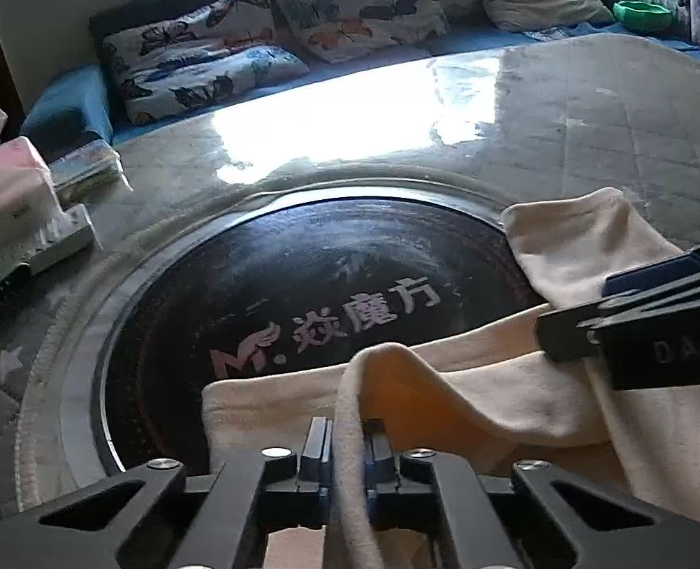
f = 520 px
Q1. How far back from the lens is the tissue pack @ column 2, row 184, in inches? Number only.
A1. 12.5

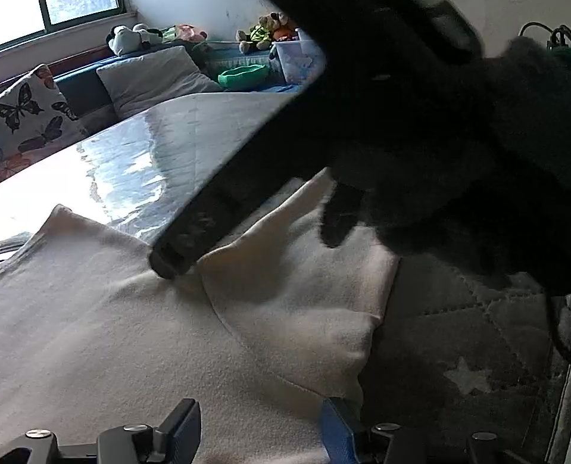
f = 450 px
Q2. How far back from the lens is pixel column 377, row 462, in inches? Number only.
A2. 3.6

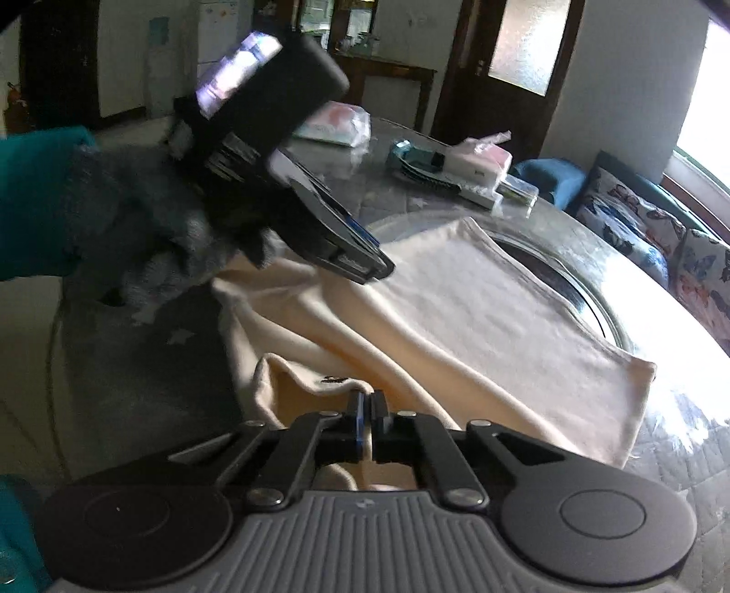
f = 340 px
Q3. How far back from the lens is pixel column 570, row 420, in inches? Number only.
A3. 8.4

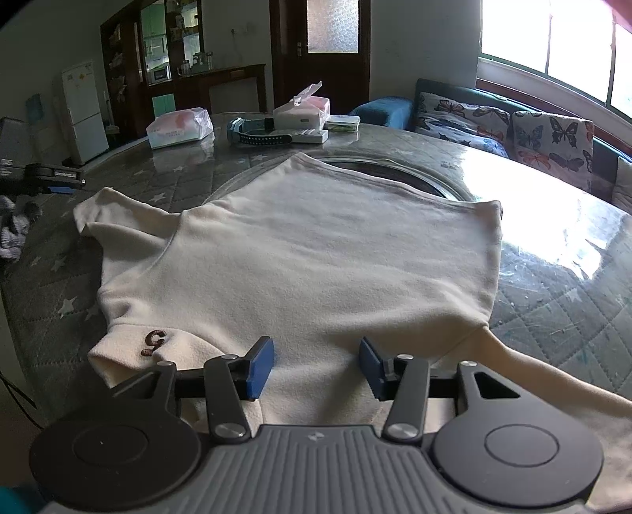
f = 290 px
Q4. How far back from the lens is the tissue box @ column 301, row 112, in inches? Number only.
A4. 18.7

